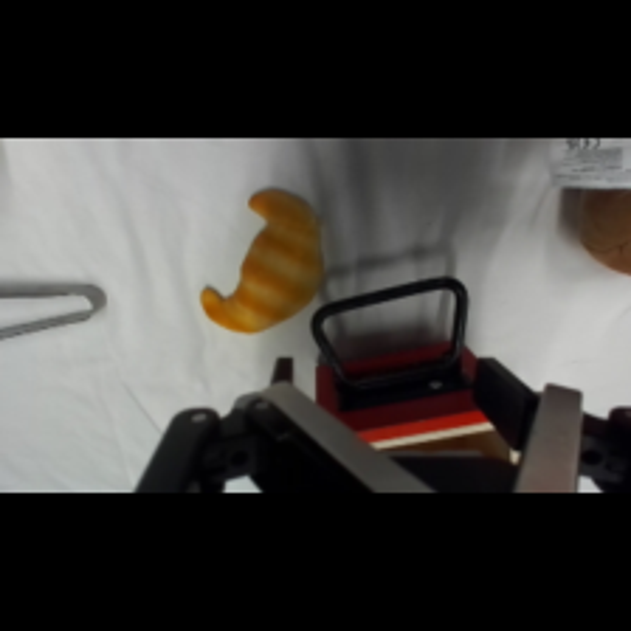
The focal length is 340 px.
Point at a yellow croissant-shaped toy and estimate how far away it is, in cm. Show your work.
Location: (283, 269)
Opposite edges: (239, 331), (305, 204)
Size in the image = √((305 − 239)² + (331 − 204)²) = 143 px
Real size ≈ 10.1 cm
Distance from the camera = focal length × real size ÷ size in the image = 340 × 10.1 ÷ 143 = 24.0 cm
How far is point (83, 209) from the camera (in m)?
0.233
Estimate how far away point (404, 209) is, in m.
0.235
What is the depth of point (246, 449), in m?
0.103
